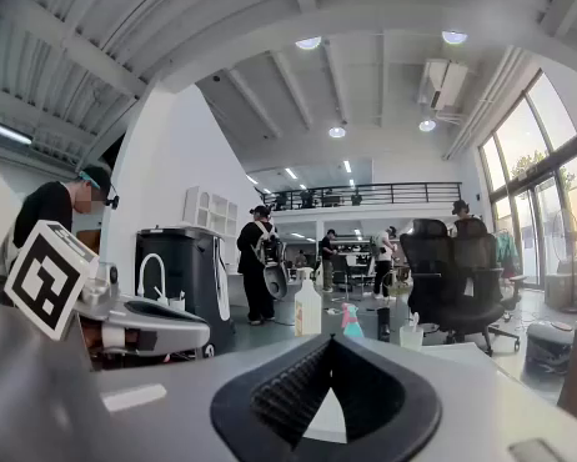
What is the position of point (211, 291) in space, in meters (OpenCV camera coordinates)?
(-0.649, 0.488, 1.520)

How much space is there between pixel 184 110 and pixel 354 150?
5.33m

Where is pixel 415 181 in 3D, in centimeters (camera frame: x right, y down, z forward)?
(410.8, -173.1, 524.0)

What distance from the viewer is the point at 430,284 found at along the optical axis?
1080 mm

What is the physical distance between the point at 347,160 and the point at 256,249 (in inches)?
211.63

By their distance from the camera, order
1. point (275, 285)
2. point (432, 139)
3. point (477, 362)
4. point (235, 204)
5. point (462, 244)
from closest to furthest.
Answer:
point (477, 362) → point (462, 244) → point (275, 285) → point (235, 204) → point (432, 139)

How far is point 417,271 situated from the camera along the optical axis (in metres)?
1.15

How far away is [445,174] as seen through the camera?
478.8 cm

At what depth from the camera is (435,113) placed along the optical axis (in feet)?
12.74

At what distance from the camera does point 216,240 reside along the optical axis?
1679 millimetres

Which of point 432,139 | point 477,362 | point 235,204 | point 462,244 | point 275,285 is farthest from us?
point 432,139

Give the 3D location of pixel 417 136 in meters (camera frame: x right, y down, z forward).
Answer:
(4.262, -3.390, 5.152)

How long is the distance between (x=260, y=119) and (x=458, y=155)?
269.53 inches

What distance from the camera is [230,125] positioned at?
6.43 m

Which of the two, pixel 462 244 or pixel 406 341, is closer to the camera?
pixel 406 341

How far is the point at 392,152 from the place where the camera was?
18.281 ft

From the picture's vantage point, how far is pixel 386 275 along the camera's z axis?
3.20m

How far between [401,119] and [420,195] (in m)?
2.66

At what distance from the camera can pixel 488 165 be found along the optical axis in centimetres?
328.5

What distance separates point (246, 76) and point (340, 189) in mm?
4733

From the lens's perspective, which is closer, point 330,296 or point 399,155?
point 330,296

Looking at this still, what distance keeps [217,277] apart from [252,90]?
588.1 cm

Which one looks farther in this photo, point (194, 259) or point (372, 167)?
point (372, 167)
